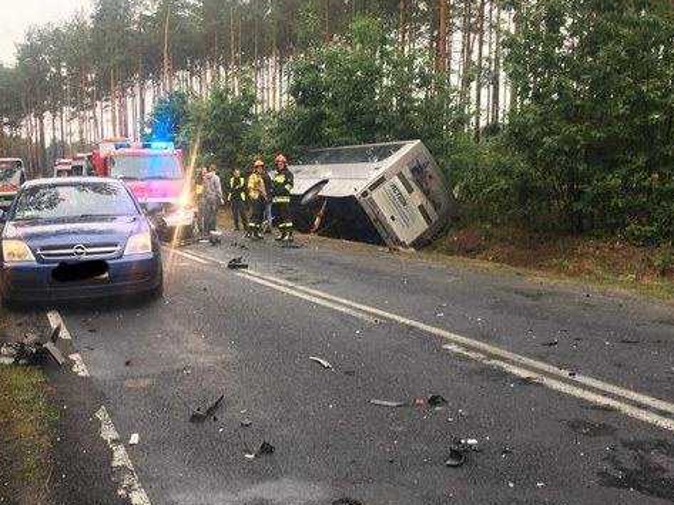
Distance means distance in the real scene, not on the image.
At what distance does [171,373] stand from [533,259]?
975cm

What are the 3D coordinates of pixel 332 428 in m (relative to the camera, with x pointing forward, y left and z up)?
(3.78, 0.03, -1.07)

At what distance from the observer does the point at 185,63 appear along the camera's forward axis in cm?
5399

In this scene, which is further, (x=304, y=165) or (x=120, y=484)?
(x=304, y=165)

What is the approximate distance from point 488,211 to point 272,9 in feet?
99.4

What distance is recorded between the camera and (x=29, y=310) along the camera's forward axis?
7.32 metres

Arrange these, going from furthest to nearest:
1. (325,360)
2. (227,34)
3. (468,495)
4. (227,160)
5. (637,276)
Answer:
(227,34) → (227,160) → (637,276) → (325,360) → (468,495)

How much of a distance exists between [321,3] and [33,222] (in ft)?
101

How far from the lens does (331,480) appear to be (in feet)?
10.3

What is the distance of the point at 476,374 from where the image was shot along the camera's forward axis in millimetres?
4731

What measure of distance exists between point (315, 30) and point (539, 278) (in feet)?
52.2

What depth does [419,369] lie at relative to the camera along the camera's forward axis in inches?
193

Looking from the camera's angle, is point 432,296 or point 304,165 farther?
point 304,165

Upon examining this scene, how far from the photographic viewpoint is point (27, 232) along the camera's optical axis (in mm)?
7320

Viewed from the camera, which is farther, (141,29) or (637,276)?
(141,29)

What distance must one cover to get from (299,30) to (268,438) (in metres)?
22.0

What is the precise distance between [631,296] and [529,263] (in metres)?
4.85

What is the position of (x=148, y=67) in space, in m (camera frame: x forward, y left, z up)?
(54.41, 16.31, 16.07)

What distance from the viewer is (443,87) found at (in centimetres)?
1920

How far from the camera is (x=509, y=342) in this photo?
5679 millimetres

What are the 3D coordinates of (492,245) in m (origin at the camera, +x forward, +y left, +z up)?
(14.65, -3.64, 0.17)

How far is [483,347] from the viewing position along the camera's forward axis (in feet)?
17.9

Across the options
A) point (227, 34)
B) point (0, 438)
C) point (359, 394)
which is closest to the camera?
point (0, 438)
